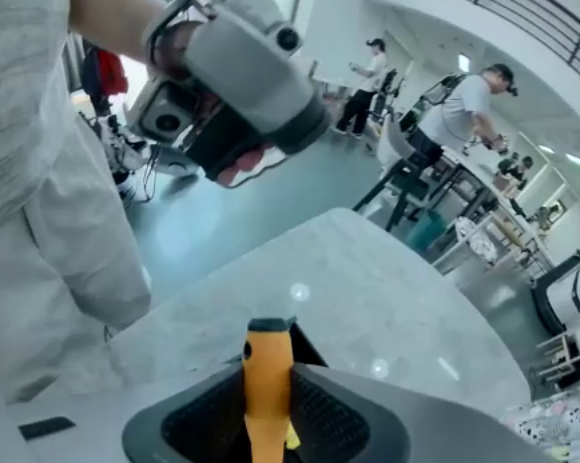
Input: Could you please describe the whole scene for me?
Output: This is a tilted, wide-angle view of a bright indoor workspace, with a pale tabletop in front and a gripper's dark jaws at the bottom edge. A person in light clothing stands close by on the left, near a grey handheld device. Other people, some wearing caps, are further back around tables and chairs.
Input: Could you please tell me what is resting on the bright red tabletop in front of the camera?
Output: The tabletop in front of the camera is actually a pale, whitish colour, not bright red.
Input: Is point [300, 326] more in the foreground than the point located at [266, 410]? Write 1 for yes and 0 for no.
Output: 0
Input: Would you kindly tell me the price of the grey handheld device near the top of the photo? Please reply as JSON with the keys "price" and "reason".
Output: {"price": null, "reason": "The photo does not show what the device costs."}
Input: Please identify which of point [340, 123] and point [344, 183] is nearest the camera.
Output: Closer: point [344, 183]
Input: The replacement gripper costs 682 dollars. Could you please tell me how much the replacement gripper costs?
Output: The replacement gripper costs 682 dollars.
